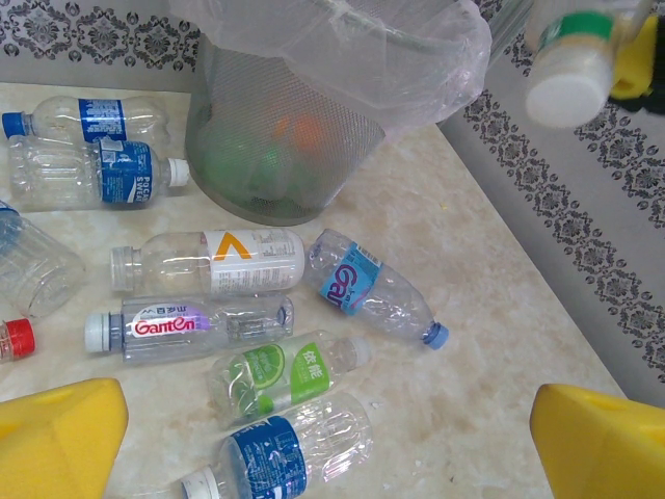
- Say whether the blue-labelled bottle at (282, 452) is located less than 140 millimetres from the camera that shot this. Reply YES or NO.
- NO
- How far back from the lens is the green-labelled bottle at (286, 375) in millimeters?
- Along the camera's viewing axis, the green-labelled bottle at (286, 375) is 362 millimetres out.
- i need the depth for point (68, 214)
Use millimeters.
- The range from the camera to point (68, 214) is 413 millimetres.
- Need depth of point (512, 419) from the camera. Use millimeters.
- Looking through the camera, point (512, 419) is about 517 millimetres away.
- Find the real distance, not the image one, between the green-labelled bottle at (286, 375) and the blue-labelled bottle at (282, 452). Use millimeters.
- The estimated distance from the blue-labelled bottle at (282, 452) to the green-labelled bottle at (286, 375) is 63 millimetres.
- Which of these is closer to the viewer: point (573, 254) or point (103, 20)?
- Of point (573, 254) and point (103, 20), the camera is closer to point (103, 20).
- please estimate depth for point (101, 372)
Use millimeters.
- From the look of it, point (101, 372) is 351 millimetres from the camera.
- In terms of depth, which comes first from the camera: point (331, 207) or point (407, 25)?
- Measured from the camera, the closer of point (331, 207) and point (407, 25) is point (407, 25).
